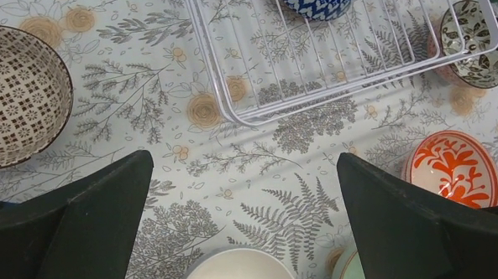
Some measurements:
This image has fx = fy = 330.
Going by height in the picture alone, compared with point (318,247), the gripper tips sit higher.
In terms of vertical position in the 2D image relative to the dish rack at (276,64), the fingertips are further down.
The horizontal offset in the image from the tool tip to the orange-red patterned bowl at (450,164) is 24.4 cm right.
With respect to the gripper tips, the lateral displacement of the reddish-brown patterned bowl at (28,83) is 20.6 cm left.
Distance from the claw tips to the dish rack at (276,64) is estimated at 26.2 cm.
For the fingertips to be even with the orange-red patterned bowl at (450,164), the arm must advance 12.8 cm.
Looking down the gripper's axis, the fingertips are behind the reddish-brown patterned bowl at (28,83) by 14.0 cm.
